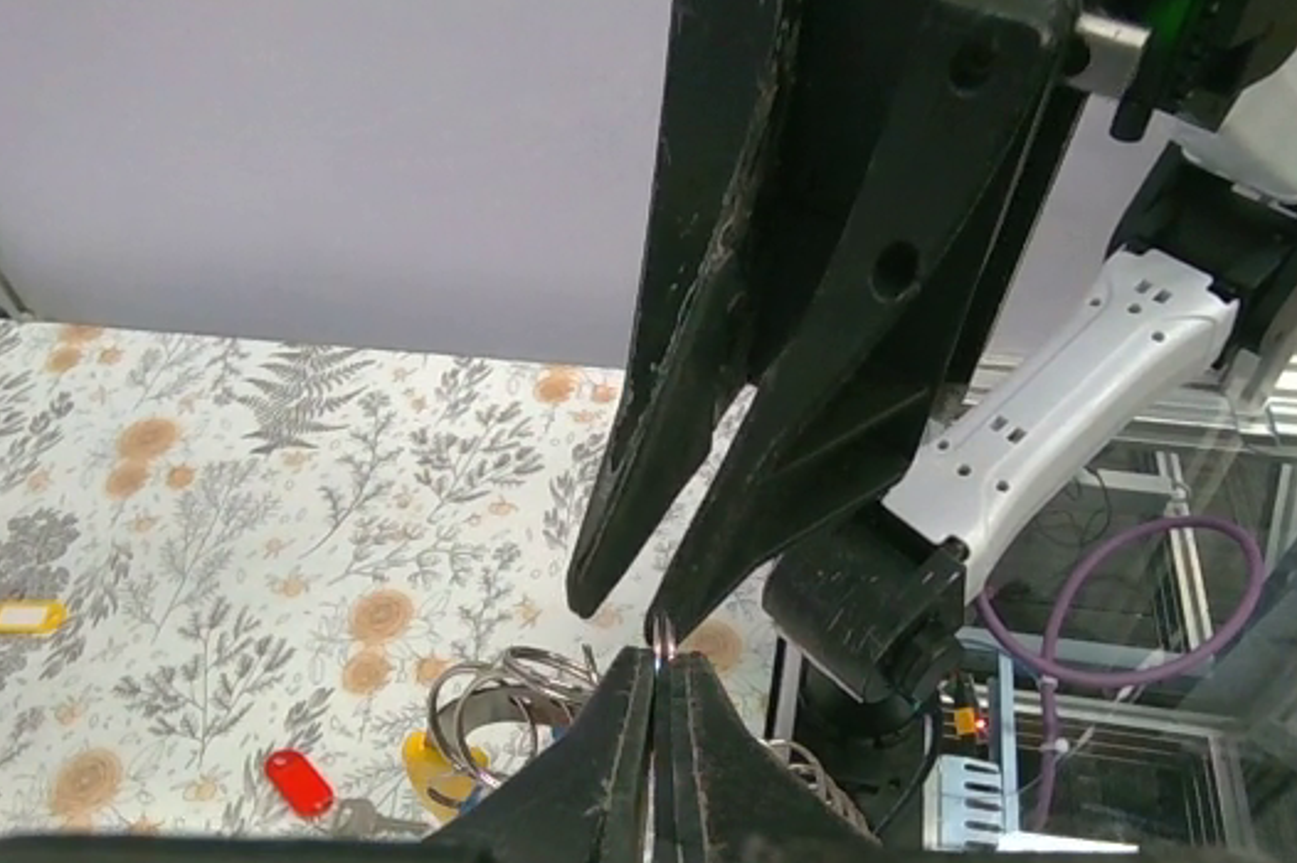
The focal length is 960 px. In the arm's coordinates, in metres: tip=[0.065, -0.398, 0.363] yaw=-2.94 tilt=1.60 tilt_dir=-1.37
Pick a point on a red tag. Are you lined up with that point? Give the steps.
Red tag: at (304, 787)
Spot straight below the gripper: below the image
Gap right in the image: about -0.201 m
Gap up in the image: about 0.160 m
Image right, in the arm's axes = (cos(yaw), sin(yaw)) = (cos(-2.94), sin(-2.94)) = (-0.980, -0.200)
Image up, in the arm's axes = (-sin(yaw), cos(yaw)) = (0.200, -0.980)
Move = gap right * image right + gap up * image up = -0.201 * (-0.980, -0.200) + 0.160 * (0.200, -0.980) = (0.229, -0.117) m
Target = tip + move = (0.065, -0.398) + (0.229, -0.117) = (0.294, -0.515) m
Length of the move = sqrt(0.229^2 + (-0.117)^2) = 0.257 m
Lined up (within 0.02 m)? 0.257 >= 0.02, so no
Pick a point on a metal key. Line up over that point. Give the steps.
Metal key: at (353, 817)
Spot straight below the gripper: below the image
Gap right in the image: about -0.173 m
Gap up in the image: about 0.147 m
Image right, in the arm's axes = (cos(yaw), sin(yaw)) = (cos(-2.94), sin(-2.94)) = (-0.980, -0.200)
Image up, in the arm's axes = (-sin(yaw), cos(yaw)) = (0.200, -0.980)
Move = gap right * image right + gap up * image up = -0.173 * (-0.980, -0.200) + 0.147 * (0.200, -0.980) = (0.199, -0.109) m
Target = tip + move = (0.065, -0.398) + (0.199, -0.109) = (0.264, -0.507) m
Length of the move = sqrt(0.199^2 + (-0.109)^2) = 0.227 m
Lined up already (within 0.02 m)? 0.227 >= 0.02, so no
